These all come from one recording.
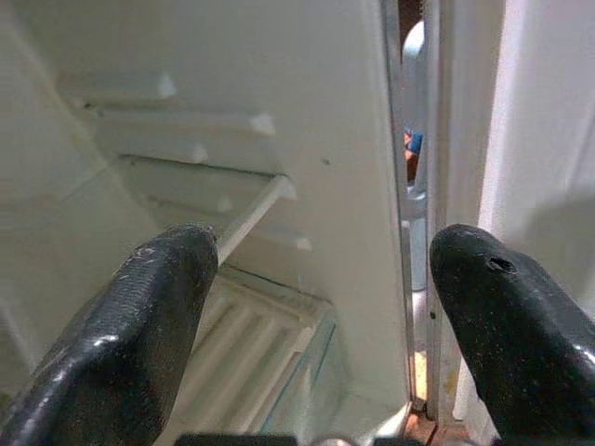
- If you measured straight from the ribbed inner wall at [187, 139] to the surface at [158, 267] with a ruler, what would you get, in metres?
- 0.274 m.
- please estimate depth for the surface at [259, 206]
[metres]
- 0.283 m.
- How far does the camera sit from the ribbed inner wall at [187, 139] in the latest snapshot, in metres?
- 0.323 m.
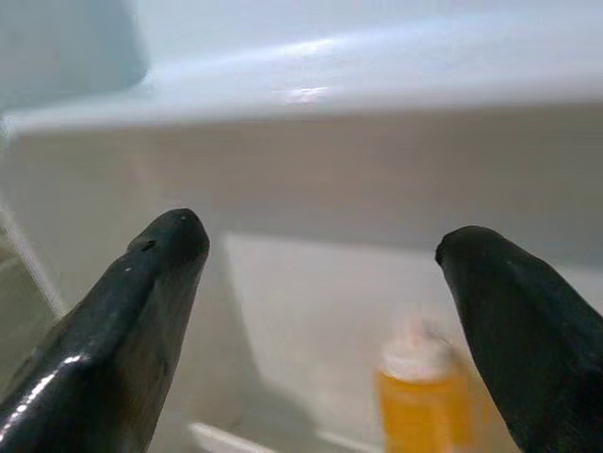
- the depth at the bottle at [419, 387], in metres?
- 0.167 m.
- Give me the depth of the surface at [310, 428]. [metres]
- 0.271 m.
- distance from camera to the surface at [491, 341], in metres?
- 0.079 m.
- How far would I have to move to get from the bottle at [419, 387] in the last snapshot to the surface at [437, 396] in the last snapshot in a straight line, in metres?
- 0.008 m.
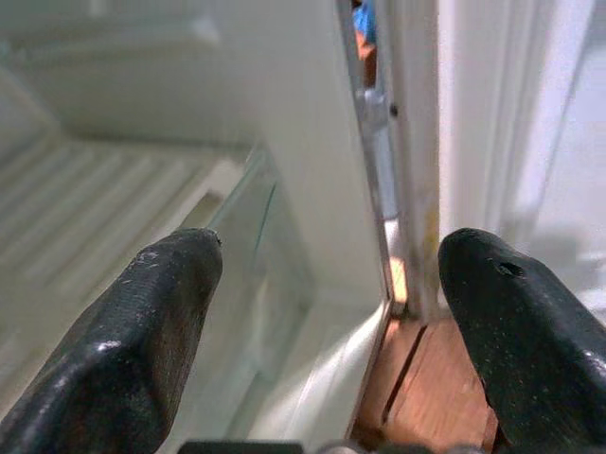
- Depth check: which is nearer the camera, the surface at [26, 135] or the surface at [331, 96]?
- The surface at [331, 96].
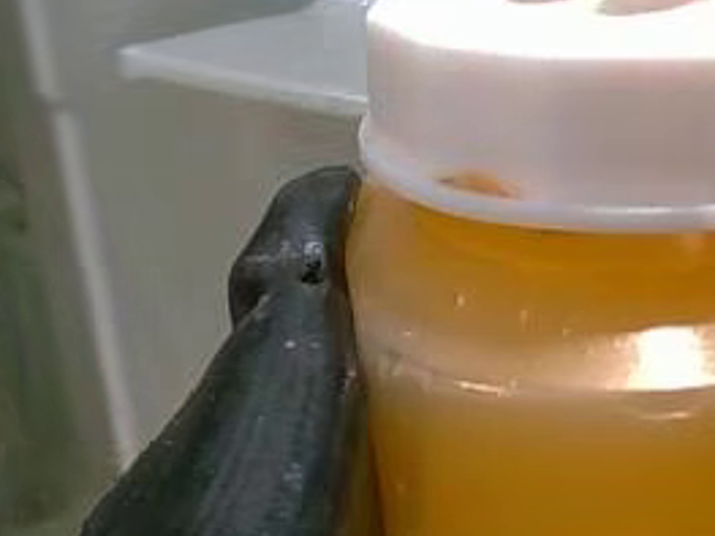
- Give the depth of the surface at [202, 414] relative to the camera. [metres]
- 0.069 m.
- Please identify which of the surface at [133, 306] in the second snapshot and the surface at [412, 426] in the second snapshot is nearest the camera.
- The surface at [133, 306] in the second snapshot.
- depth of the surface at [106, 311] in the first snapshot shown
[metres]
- 0.060 m.
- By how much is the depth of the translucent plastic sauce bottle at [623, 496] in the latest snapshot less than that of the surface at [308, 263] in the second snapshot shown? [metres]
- 0.135 m.
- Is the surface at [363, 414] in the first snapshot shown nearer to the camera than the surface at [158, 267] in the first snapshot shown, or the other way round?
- The surface at [158, 267] in the first snapshot shown.
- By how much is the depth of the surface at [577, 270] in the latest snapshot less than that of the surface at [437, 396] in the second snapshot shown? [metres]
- 0.101 m.
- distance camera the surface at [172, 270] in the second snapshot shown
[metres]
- 0.073 m.
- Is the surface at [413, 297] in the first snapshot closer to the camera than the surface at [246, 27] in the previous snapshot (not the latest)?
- No.
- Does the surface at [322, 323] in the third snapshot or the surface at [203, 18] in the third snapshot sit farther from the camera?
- The surface at [322, 323] in the third snapshot.
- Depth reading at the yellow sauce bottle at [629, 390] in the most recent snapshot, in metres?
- 0.061 m.
